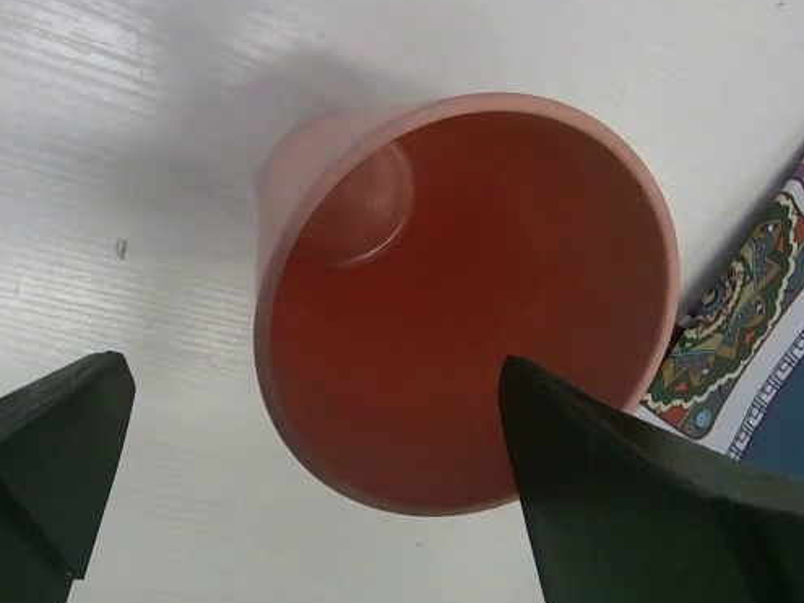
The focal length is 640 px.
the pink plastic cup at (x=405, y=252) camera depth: 23.2 cm
